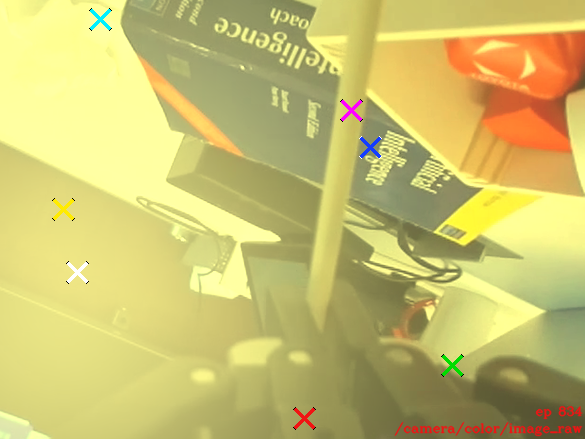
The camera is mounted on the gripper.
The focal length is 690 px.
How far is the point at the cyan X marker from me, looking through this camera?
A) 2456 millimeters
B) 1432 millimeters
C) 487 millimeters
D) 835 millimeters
C) 487 millimeters
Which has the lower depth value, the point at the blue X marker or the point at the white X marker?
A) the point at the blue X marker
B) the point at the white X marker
A) the point at the blue X marker
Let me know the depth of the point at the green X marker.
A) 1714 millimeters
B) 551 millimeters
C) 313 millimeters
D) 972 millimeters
D) 972 millimeters
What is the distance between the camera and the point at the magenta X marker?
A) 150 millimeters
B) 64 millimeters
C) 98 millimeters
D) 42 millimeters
A) 150 millimeters
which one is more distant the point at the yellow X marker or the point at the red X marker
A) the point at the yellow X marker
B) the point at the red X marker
A) the point at the yellow X marker
